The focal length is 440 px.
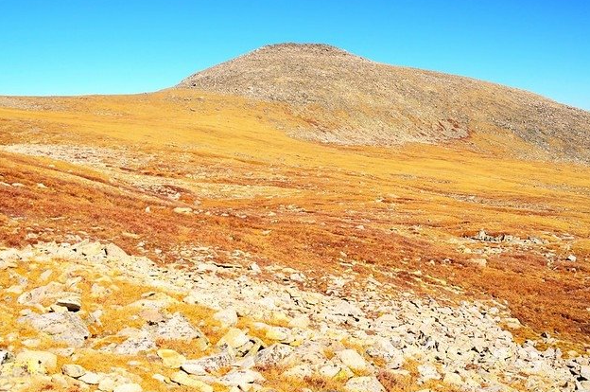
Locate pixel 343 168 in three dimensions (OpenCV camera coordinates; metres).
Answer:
(7.73, -4.49, 69.82)

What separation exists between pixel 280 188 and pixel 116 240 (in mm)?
30541

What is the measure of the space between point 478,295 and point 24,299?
19274 millimetres

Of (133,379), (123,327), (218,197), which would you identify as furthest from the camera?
(218,197)

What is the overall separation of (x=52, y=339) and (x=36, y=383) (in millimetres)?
2240

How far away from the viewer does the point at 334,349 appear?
1290cm

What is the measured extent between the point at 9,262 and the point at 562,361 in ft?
62.4

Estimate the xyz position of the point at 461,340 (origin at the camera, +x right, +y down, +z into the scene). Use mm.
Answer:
(5941, 5122, 16025)

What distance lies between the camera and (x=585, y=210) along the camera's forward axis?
56831 millimetres

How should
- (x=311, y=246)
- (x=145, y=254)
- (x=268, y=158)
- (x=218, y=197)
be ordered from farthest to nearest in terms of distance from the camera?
1. (x=268, y=158)
2. (x=218, y=197)
3. (x=311, y=246)
4. (x=145, y=254)

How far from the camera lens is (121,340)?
11619mm

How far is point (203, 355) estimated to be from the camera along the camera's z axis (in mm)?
11618

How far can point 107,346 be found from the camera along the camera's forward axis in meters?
11.2

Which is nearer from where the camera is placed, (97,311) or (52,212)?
(97,311)

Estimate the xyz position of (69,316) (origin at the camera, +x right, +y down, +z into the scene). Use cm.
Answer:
(-619, 330, 1203)

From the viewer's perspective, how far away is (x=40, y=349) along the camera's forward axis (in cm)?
1035

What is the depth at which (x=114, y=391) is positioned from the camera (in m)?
9.07

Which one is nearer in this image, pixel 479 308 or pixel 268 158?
pixel 479 308

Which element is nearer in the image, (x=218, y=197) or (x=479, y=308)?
(x=479, y=308)

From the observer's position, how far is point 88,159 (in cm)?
5602

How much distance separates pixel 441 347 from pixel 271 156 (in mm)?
59385

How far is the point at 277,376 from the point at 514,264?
72.6 ft

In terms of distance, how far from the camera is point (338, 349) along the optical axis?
1291 cm
